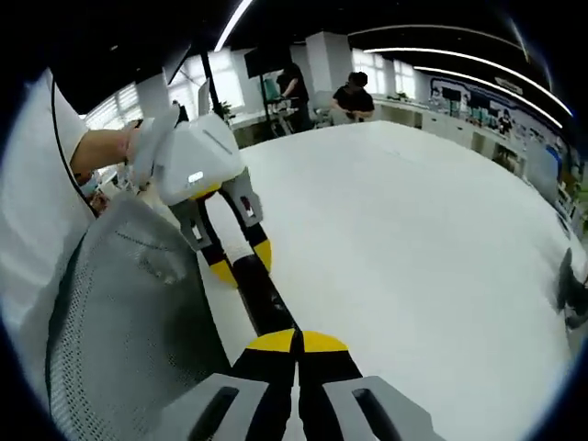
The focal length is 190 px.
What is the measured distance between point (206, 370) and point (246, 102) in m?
3.45

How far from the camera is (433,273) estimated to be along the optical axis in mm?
208

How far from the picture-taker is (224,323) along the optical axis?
204mm

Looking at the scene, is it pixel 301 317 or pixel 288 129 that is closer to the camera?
pixel 301 317

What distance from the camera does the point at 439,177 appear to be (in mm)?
387

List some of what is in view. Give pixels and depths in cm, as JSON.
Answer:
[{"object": "remote", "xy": [264, 301], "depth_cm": 21.5}]

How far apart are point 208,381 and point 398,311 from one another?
203mm

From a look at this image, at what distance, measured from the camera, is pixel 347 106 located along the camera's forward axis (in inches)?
65.61

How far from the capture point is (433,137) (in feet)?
2.26

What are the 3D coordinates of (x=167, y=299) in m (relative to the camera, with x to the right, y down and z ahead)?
(-0.168, 0.086, 0.207)

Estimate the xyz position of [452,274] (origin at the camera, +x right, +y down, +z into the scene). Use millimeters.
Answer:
(219, 56, 199)

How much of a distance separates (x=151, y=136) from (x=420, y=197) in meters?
0.43

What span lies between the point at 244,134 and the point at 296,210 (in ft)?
6.86

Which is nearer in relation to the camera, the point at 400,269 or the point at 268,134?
the point at 400,269

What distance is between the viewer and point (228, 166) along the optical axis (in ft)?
0.43

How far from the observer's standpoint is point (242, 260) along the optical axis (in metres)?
0.27

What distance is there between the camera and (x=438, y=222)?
0.899 ft

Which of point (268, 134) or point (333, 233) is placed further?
point (268, 134)
